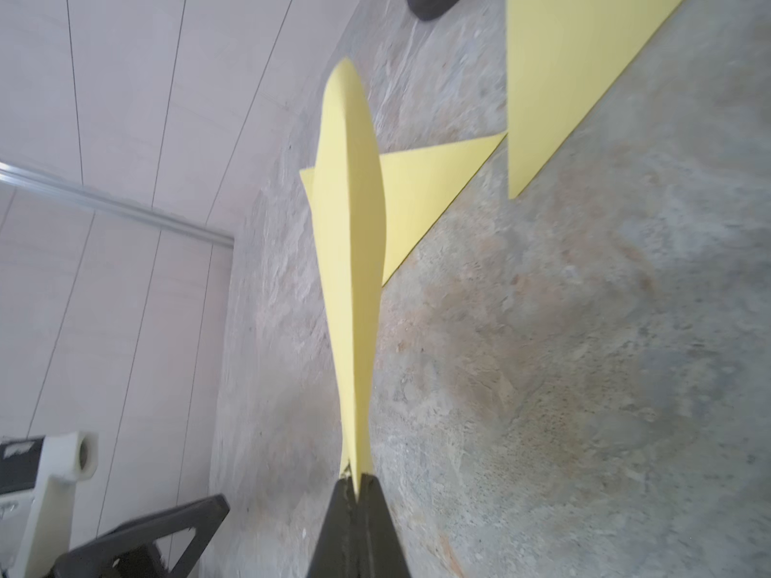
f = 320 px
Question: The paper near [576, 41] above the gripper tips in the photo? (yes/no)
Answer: Yes.

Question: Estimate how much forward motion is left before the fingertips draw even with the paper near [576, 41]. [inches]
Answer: 5.4 inches.

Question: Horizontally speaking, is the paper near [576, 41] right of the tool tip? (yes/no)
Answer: Yes.

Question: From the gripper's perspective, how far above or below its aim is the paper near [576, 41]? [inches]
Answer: 4.9 inches up.

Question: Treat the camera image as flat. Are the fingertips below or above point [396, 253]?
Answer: Below.

